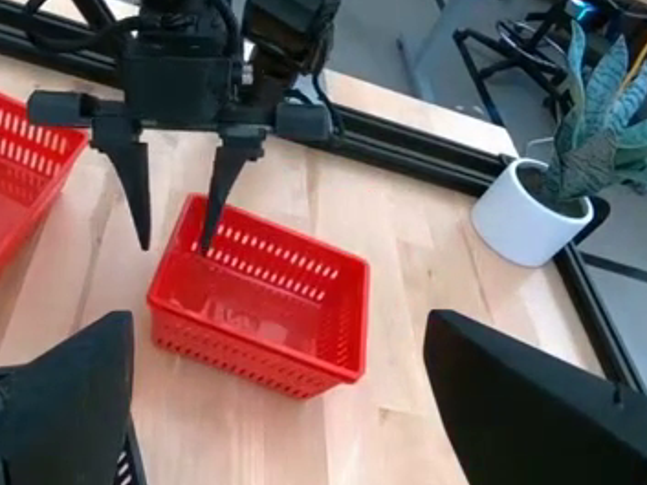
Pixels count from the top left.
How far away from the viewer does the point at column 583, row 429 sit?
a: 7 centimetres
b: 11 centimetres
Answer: a: 7 centimetres
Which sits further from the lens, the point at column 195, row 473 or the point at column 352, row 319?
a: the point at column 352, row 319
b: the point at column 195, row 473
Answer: a: the point at column 352, row 319
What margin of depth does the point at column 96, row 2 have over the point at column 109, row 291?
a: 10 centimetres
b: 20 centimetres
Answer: a: 10 centimetres
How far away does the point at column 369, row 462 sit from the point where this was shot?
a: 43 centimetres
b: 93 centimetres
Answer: a: 43 centimetres
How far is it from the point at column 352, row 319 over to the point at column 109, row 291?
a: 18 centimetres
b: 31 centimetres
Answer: a: 18 centimetres
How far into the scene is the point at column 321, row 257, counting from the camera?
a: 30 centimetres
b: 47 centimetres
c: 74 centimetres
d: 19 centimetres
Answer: b: 47 centimetres
